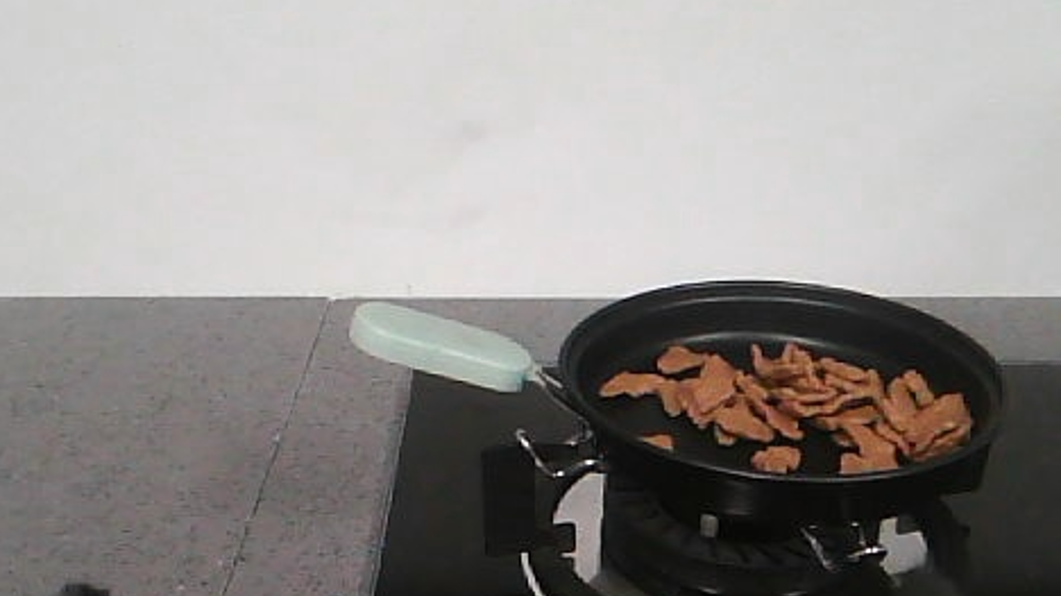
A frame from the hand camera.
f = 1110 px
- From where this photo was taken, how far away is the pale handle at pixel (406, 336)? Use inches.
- Maybe 15.0 in.
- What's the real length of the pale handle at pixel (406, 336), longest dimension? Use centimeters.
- I'd say 6.4 cm.
